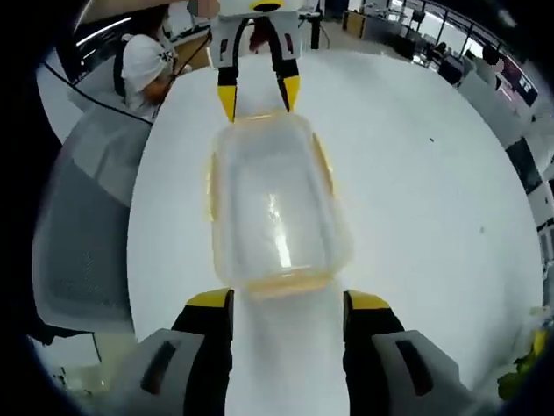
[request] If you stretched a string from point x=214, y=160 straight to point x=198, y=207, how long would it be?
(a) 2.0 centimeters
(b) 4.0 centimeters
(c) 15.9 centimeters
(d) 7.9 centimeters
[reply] d
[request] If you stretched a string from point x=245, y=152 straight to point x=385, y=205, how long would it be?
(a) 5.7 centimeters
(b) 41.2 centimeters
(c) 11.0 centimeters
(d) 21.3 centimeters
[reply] d
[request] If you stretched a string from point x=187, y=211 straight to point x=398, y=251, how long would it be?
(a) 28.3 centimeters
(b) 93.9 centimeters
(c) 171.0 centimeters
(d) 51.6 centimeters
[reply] a
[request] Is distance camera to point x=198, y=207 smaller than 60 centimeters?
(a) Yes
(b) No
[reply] a
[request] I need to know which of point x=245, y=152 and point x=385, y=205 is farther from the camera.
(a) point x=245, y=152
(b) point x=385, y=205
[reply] a
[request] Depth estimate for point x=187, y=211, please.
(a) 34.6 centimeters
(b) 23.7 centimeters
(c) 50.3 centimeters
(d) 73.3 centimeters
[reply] b
